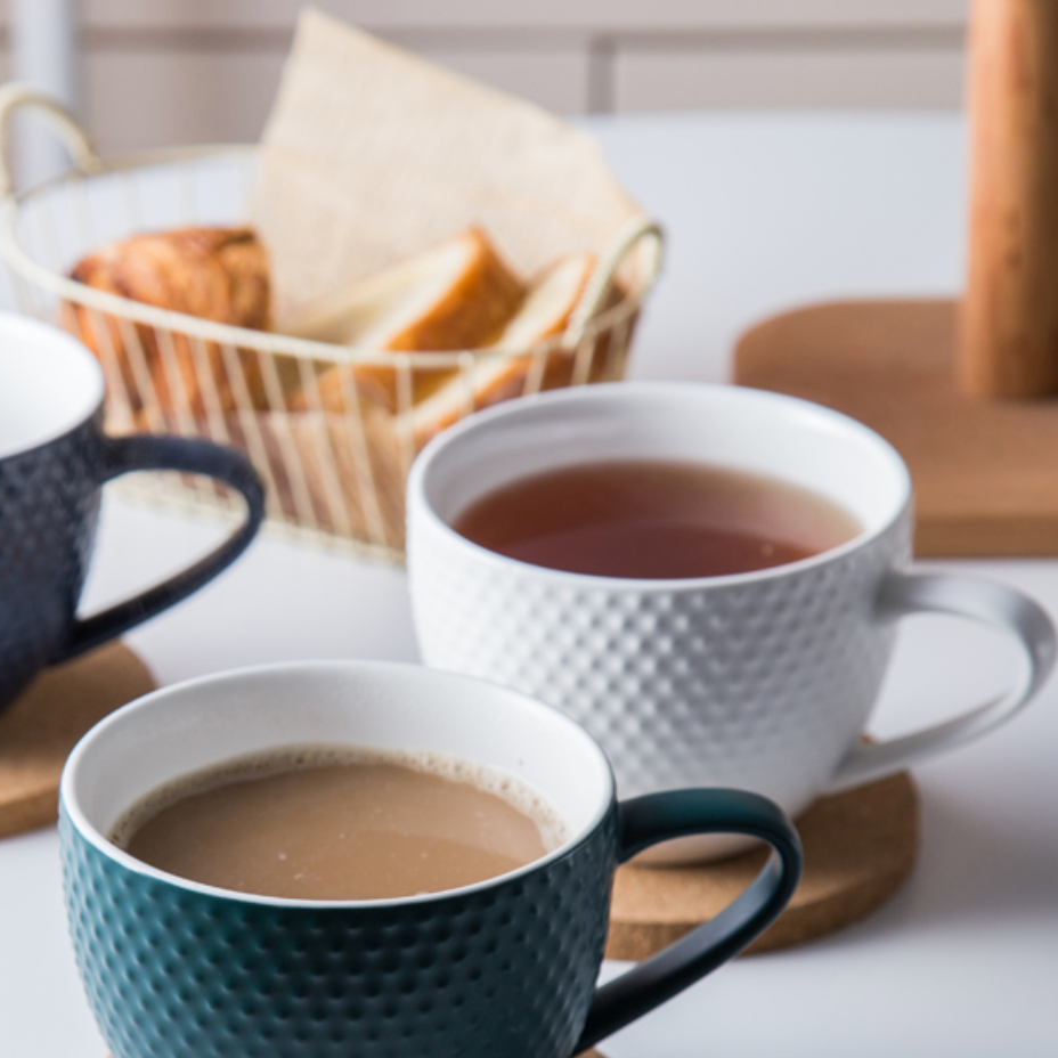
Input: Estimate how far the wire basket at (267, 372) lies from the parchment paper at (412, 169) in the physical scene. (in cm) Answer in a sentence.
Output: The parchment paper at (412, 169) and the wire basket at (267, 372) sit about 11.7 cm from each other.
Input: Along the viewing direction, how far away is the wire basket at (267, 372), in cm? Answer in a sentence.
Output: The camera sees the wire basket at (267, 372) at a depth of 75.9 cm.
Input: The pastry in basket at (405, 318): how much farther than pixel (849, 678), in cm? Answer in a sentence.
Output: The additional distance from the camera to the pastry in basket at (405, 318), beyond pixel (849, 678), is 17.0 cm.
Input: How far back from the lens is the parchment paper, in cm? Answer in a sentence.
Output: The parchment paper has a depth from the camera of 84.5 cm.
Input: How far off is pixel (515, 219) from whoever took this picture, in cm? Tell me briefly.
Output: The depth of pixel (515, 219) is 83.5 cm.
Input: Less than 27 cm from the camera: is that where pixel (534, 837) is? (yes/no)
Output: No.
Input: the depth at pixel (594, 618), in cm? Tell me briefly.
Output: The distance from the camera to pixel (594, 618) is 59.4 cm.
